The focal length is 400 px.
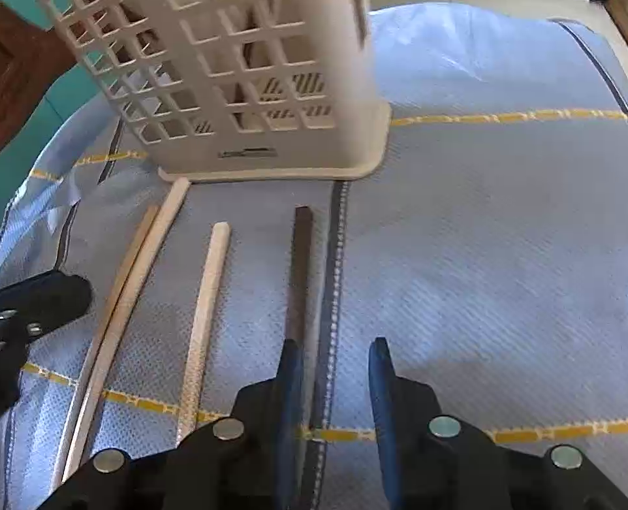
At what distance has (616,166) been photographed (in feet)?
0.500

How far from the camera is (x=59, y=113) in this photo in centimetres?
64.6

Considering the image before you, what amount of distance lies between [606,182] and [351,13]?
13.8cm

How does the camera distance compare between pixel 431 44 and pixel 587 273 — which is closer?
pixel 587 273

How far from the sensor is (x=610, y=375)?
111 mm

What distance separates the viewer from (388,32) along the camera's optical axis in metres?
0.244

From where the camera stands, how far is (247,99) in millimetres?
161

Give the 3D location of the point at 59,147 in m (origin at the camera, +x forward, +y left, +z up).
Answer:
(0.250, 0.192, 0.079)

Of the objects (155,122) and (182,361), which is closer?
(182,361)

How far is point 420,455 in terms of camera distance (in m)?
0.075

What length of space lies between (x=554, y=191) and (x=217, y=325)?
0.160m

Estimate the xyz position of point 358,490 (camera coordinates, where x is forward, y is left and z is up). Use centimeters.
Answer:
(11.9, -1.4, -8.0)

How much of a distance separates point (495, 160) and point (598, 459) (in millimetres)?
139

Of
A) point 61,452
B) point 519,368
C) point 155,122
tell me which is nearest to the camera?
point 519,368

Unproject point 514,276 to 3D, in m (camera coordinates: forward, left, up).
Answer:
(0.143, -0.078, -0.009)

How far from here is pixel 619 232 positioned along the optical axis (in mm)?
137

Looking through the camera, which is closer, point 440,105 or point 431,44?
point 440,105

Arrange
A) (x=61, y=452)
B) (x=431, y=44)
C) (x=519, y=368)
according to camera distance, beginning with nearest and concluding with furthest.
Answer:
(x=519, y=368)
(x=61, y=452)
(x=431, y=44)

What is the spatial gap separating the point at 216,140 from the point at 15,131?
0.165 meters

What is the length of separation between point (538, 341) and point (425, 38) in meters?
0.204

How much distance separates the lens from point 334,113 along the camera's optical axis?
161 mm

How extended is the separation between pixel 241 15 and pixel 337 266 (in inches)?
4.21

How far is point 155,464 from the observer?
0.075 metres
